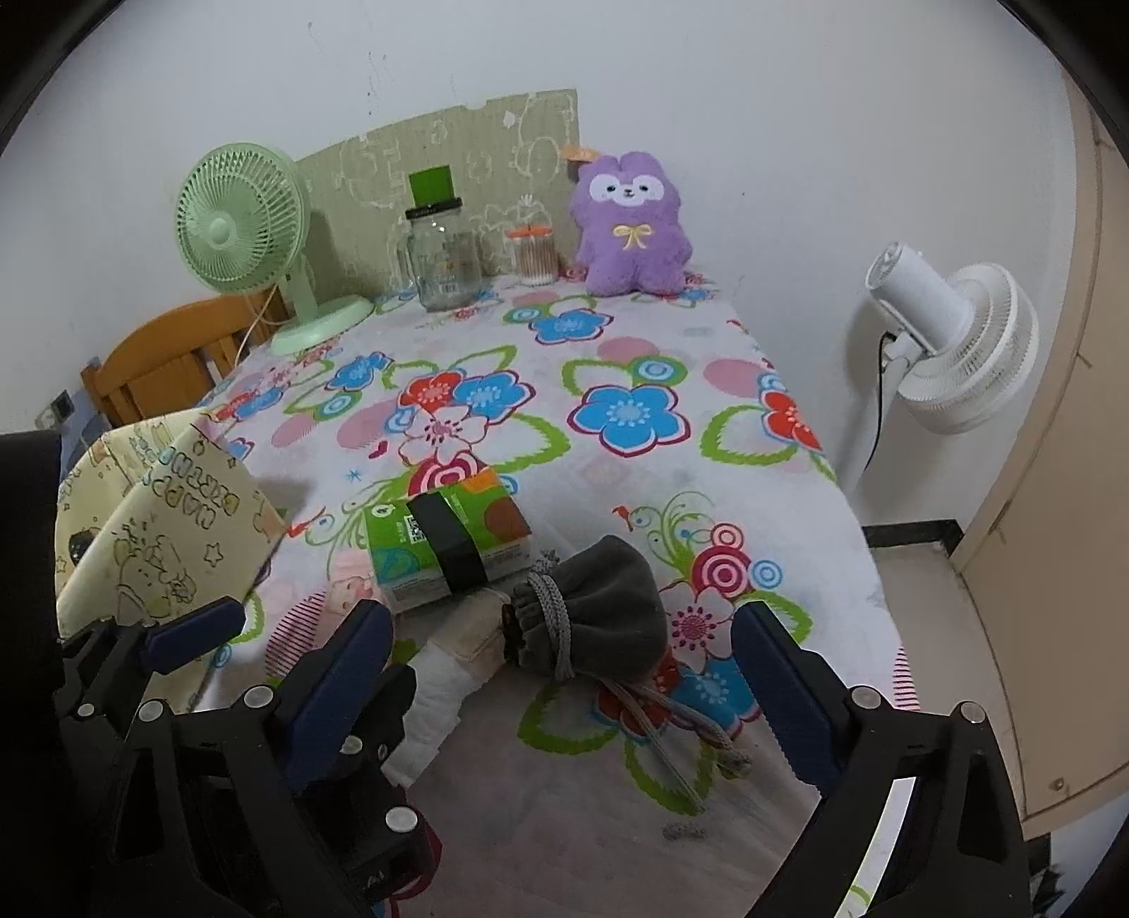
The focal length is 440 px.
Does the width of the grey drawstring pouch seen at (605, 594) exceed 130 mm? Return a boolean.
False
